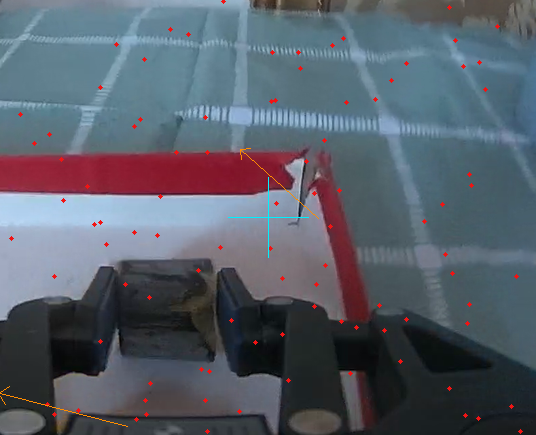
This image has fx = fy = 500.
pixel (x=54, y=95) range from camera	29.9 cm
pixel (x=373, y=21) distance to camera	42.7 cm
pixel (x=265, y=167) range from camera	21.2 cm
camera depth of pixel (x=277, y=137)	28.4 cm
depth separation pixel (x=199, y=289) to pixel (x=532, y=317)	7.1 cm
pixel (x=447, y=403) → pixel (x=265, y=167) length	15.7 cm
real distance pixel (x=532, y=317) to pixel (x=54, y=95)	30.3 cm
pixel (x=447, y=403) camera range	6.5 cm
